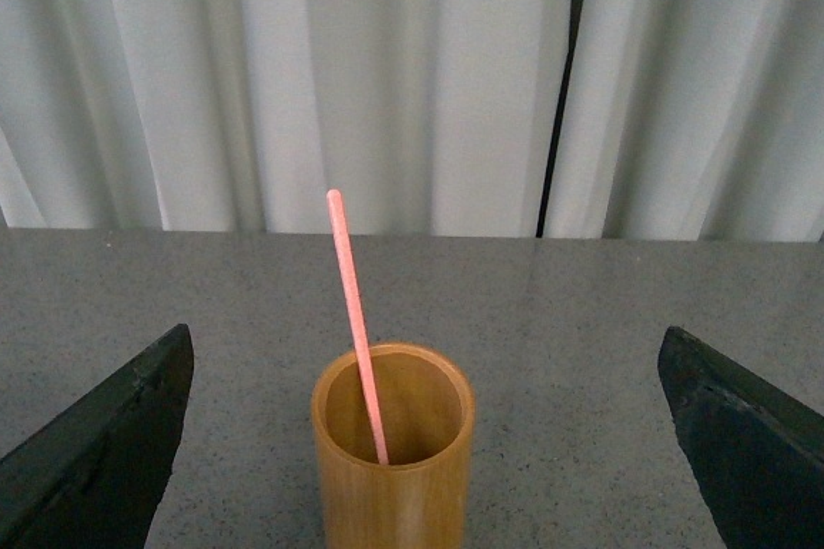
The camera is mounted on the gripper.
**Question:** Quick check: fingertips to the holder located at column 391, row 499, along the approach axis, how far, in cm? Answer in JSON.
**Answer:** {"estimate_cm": 8.3}

